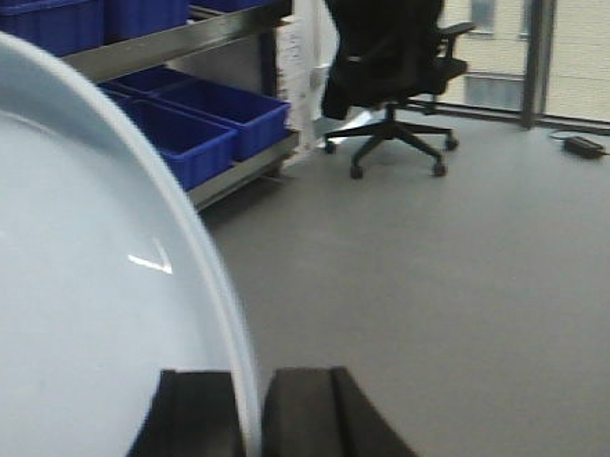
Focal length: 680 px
So how far away from us is the point at column 280, row 189 in this picture? (Unit: m) Leave out the unit.
2.99
Give an estimate of the distance between the point at column 231, row 112 and the point at column 291, row 216. (Unit: m) Leave out the unit.
0.55
1.2 meters: is the point at column 44, row 15 farther than that from the camera?
Yes
The point at column 291, row 216 is how far from the camera? (Unit: m) Leave out the unit.
2.70
